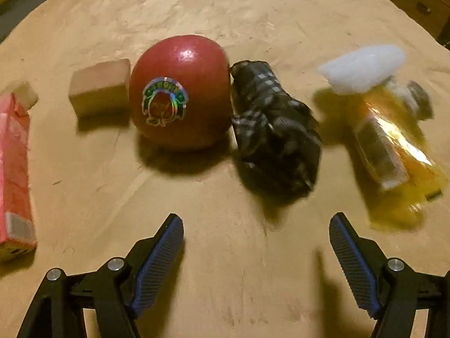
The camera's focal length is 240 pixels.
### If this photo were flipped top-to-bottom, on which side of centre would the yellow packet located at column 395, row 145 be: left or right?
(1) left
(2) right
2

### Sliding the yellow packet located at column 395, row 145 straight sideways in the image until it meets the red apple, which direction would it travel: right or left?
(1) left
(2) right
1

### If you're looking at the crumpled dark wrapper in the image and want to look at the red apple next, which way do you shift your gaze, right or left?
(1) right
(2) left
2

